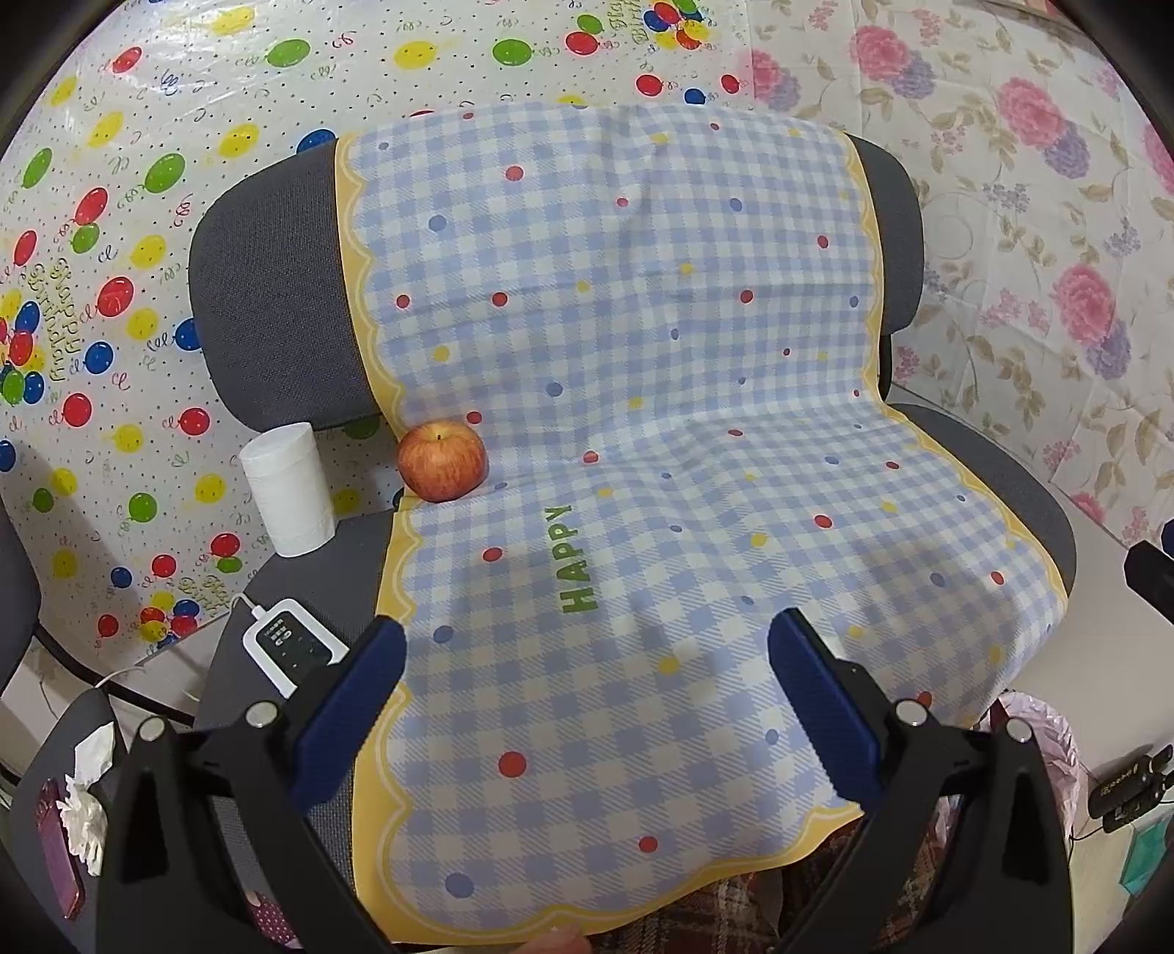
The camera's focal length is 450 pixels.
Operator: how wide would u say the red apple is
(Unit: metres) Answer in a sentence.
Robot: Width-wise, the red apple comes in at 0.080 meters.
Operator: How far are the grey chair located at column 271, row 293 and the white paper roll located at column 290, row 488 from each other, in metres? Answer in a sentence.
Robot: Going straight from the grey chair to the white paper roll covers 0.176 meters.
